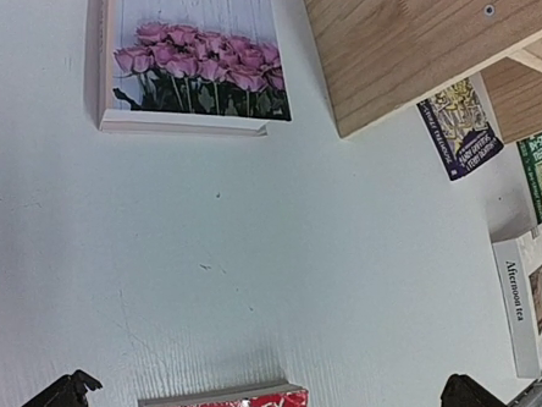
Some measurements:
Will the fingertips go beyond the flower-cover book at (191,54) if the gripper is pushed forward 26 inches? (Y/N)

Y

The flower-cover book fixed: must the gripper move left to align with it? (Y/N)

Y

